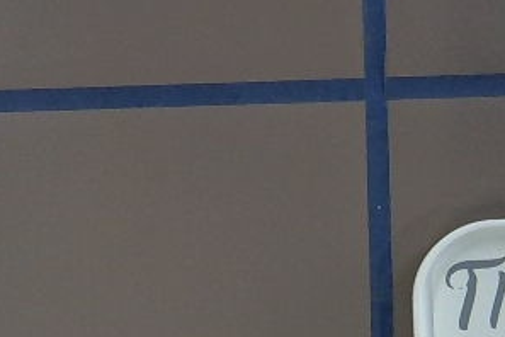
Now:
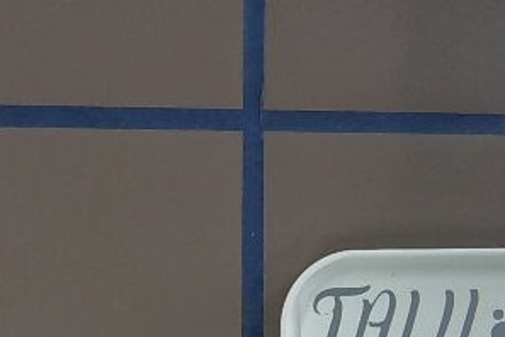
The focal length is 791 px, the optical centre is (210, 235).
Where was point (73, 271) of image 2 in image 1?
[197, 251]
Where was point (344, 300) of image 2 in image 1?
[478, 273]
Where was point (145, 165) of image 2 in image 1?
[265, 141]
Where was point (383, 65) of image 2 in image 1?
out of view
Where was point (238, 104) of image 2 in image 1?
[360, 73]
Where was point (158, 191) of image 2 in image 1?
[280, 167]
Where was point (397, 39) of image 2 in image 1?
out of view
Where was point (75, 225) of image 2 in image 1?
[197, 205]
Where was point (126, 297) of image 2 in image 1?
[251, 276]
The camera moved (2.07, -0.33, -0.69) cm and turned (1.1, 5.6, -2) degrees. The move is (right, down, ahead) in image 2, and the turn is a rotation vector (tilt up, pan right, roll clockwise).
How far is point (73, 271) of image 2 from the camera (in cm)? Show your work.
Same point in image 1: (197, 251)
Lens distortion: small
Without the rotation = (197, 251) rotated by (-1.1, -5.6, 2) degrees = (118, 265)
Parallax in x = 118 - 73 = 45 px
Pixels from centre = 118 - 210 = -92 px
Depth = (focal length * move right - pixels from centre * move ahead) / parallax = (791 * 2.07 - (-92) * (-0.69)) / 45 = (1637.37 - 63.48) / 45 = 1573.89 / 45 = 35.0 cm
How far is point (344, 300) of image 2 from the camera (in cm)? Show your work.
Same point in image 1: (478, 273)
Lens distortion: small
Without the rotation = (478, 273) rotated by (-1.1, -5.6, 2) degrees = (393, 295)
Parallax in x = 393 - 344 = 49 px
Pixels from centre = 393 - 210 = 183 px
Depth = (focal length * move right - pixels from centre * move ahead) / parallax = (791 * 2.07 - 183 * (-0.69)) / 49 = (1637.37 - (-126.27)) / 49 = 1763.64 / 49 = 36.0 cm
